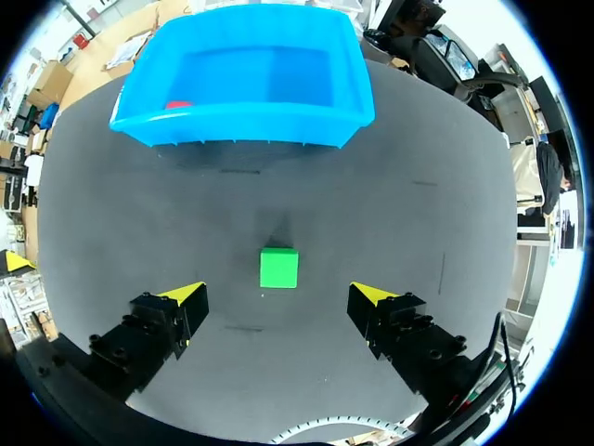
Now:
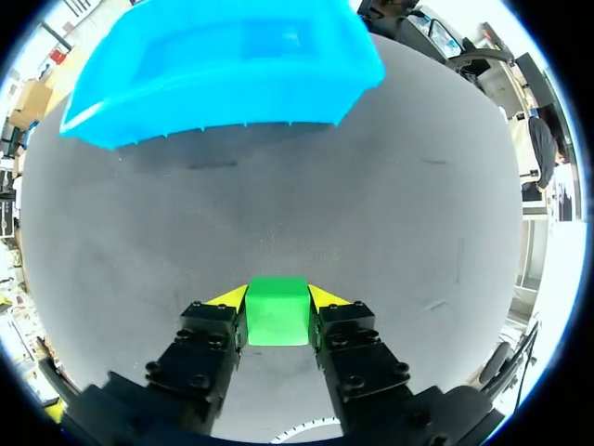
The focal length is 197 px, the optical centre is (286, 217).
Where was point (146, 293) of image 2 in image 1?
[169, 269]
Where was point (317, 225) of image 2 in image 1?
[318, 227]
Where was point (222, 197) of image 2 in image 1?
[245, 197]
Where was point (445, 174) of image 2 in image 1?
[435, 194]
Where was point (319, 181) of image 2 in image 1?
[323, 193]
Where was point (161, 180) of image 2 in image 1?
[196, 178]
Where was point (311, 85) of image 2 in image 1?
[320, 121]
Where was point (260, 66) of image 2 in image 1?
[284, 107]
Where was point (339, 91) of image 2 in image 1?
[342, 126]
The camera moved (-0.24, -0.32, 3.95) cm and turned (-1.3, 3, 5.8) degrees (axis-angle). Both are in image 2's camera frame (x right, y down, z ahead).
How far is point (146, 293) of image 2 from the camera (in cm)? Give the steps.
Match in image 1: (169, 269)
Lens distortion: too large to triangulate
Estimated depth ≈ 13.2 cm
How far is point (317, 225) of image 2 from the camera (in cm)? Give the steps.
Match in image 1: (318, 227)
Lens distortion: small
With the camera's turn undone = (318, 227) rotated by (1.3, -3, -5.8) degrees = (308, 220)
Parallax in x = 308 - 317 = -9 px, too small to triangulate
Estimated depth ≈ 14.2 cm
